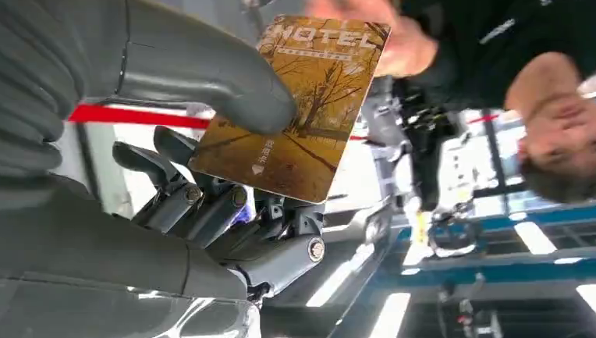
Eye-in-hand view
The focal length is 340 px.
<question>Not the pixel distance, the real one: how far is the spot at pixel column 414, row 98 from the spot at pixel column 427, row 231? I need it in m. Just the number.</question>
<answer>0.75</answer>
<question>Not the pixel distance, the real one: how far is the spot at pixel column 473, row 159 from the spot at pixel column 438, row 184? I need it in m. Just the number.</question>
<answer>0.31</answer>
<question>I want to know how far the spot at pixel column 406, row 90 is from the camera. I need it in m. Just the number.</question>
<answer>1.89</answer>
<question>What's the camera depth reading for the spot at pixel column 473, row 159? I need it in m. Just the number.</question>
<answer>1.91</answer>
